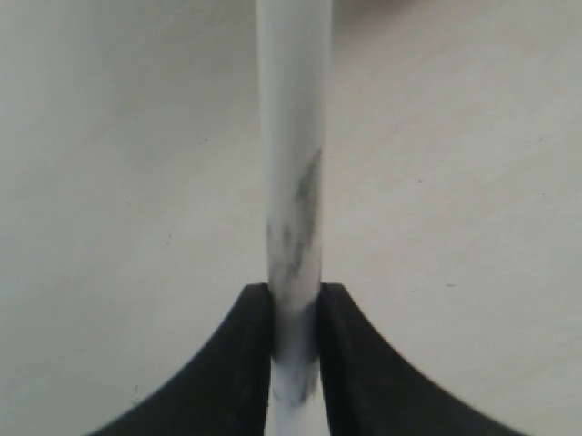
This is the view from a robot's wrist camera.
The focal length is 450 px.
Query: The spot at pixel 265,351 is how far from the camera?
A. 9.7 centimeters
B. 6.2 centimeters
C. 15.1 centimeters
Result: A
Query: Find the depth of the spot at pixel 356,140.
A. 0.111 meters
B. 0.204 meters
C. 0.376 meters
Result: B
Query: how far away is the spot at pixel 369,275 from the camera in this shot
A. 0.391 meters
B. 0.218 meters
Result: B
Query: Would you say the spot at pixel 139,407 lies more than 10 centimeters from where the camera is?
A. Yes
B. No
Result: B
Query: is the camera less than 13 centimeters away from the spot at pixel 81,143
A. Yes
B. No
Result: B
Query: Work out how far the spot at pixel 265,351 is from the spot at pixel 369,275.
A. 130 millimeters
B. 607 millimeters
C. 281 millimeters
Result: A
